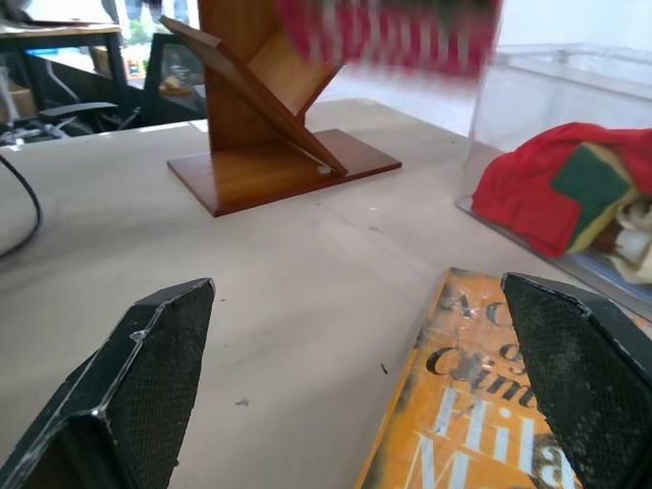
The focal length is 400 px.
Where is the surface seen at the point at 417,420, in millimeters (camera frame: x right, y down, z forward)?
(56, 101, 231)

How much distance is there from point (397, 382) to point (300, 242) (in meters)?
0.20

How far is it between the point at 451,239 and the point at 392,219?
7.0 cm

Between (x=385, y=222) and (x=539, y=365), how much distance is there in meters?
0.38

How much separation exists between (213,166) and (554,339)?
52.5 centimetres

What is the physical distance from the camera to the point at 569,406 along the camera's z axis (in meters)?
0.07

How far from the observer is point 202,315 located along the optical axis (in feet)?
0.31

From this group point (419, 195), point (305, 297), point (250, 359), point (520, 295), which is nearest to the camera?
point (520, 295)

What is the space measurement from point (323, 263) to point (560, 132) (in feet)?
0.83

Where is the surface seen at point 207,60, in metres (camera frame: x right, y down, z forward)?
(-0.135, -0.222, 0.478)

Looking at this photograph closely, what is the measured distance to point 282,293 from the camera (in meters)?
0.35

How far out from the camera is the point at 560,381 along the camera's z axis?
3.06 inches

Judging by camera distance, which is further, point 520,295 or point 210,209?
point 210,209

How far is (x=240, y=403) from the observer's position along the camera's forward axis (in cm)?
26.0

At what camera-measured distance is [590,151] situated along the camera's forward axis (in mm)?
352

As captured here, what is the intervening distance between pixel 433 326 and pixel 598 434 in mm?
232

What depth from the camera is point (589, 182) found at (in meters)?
0.36

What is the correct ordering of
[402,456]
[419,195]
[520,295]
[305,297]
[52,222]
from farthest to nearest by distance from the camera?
[419,195] > [52,222] > [305,297] > [402,456] > [520,295]

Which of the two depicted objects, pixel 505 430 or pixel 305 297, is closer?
pixel 505 430

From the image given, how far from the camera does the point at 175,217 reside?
450 millimetres

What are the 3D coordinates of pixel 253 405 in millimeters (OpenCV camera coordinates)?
(-43, 104, 259)

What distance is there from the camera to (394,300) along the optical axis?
0.35m

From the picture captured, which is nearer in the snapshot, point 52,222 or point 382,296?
point 382,296
